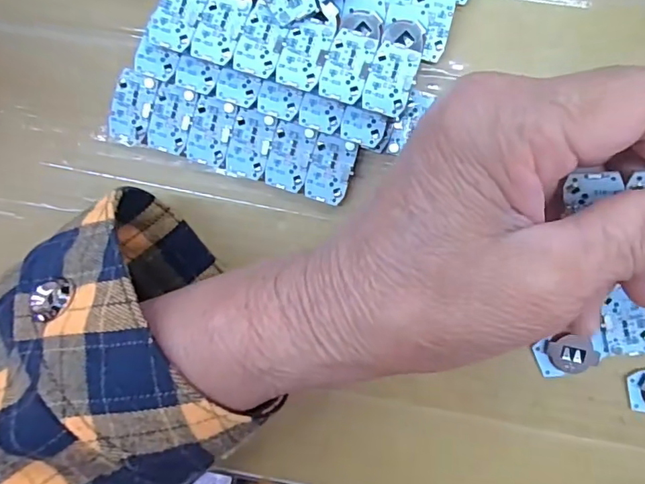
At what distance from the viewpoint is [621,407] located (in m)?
0.20

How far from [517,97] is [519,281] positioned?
0.150 ft

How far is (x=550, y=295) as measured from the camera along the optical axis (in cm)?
11.9

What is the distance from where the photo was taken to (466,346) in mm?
129

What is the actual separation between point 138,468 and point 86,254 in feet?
0.23

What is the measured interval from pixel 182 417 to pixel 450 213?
10.1cm

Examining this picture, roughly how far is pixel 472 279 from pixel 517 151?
0.110ft

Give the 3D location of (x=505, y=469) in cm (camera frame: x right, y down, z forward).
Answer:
(7.9, 9.7, 21.2)

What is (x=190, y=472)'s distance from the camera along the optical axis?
0.18 meters

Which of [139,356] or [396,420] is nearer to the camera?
[139,356]

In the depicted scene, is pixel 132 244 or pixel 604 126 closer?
pixel 604 126

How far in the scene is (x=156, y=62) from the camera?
0.21m

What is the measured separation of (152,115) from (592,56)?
0.19 meters

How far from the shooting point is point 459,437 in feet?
0.71

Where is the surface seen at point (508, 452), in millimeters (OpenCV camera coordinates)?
(80, 89, 211)

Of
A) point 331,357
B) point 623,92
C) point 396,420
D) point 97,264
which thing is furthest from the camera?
point 396,420

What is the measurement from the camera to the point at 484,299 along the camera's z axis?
0.398ft

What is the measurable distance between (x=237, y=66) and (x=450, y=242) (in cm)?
12.4

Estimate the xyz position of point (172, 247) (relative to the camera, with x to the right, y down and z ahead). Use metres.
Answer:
(-0.064, 0.001, 0.229)

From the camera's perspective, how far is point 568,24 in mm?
185

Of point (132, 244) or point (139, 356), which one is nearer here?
point (139, 356)

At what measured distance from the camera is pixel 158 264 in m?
0.23

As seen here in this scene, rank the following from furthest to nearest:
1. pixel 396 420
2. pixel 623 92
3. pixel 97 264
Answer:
pixel 396 420
pixel 97 264
pixel 623 92
